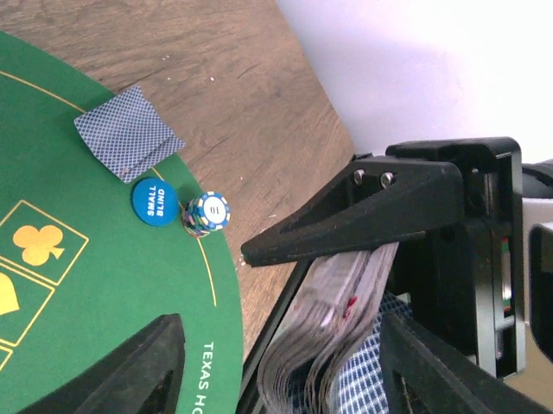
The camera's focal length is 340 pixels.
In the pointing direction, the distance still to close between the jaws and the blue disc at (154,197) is 233 millimeters.
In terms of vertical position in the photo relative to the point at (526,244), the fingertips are further down.
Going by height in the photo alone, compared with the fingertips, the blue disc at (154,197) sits higher.
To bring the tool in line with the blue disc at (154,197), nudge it left.
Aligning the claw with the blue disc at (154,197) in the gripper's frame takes 124 millimeters to the left and 57 millimeters down.
